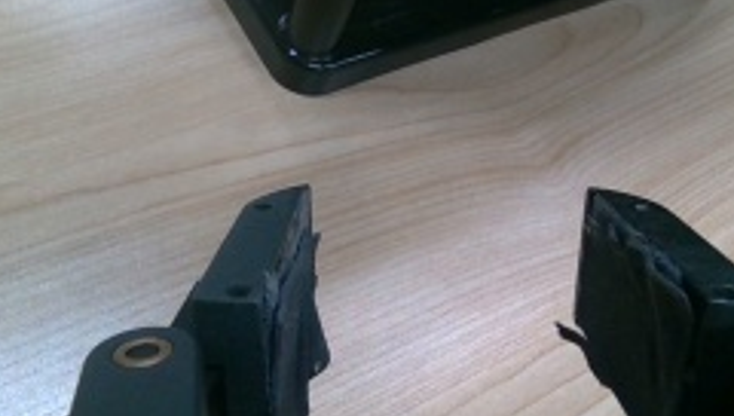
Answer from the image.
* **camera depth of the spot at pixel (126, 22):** 19 centimetres
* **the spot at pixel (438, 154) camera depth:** 21 centimetres
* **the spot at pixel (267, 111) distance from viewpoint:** 20 centimetres
